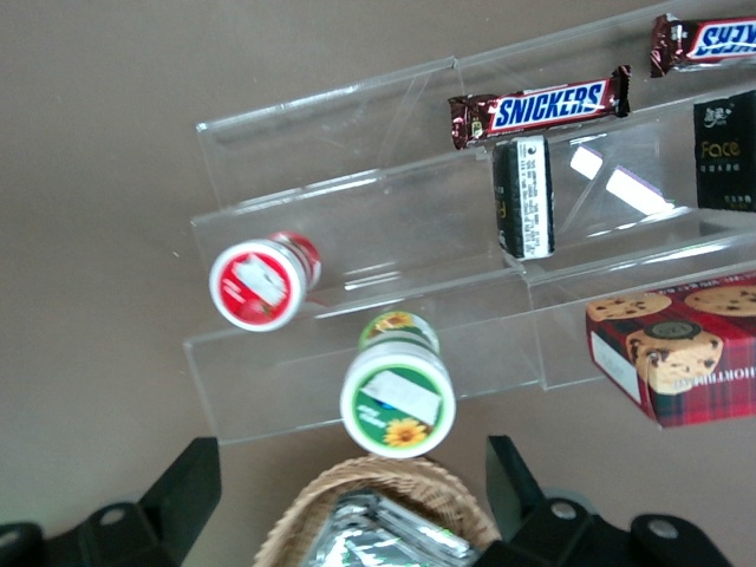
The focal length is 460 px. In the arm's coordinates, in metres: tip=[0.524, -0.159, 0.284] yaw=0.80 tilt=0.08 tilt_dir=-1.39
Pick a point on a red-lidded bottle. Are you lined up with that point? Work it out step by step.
Red-lidded bottle: at (256, 285)
Spot straight below the gripper: (369, 372)
Error right in the picture: about -0.072 m
Error up in the picture: about 0.031 m
Picture right, in the arm's axes = (cos(yaw), sin(yaw)) = (cos(0.80), sin(0.80)) = (0.697, 0.717)
Picture up, in the arm's axes = (-sin(yaw), cos(yaw)) = (-0.717, 0.697)
Move = error right * picture right + error up * picture up = -0.072 * (0.697, 0.717) + 0.031 * (-0.717, 0.697) = (-0.072, -0.030) m
Goal = tip + move = (0.524, -0.159) + (-0.072, -0.030) = (0.452, -0.189) m
Distance to move = sqrt((-0.072)^2 + (-0.030)^2) = 0.078 m
Lined up (within 0.02 m)? 0.078 >= 0.02, so no
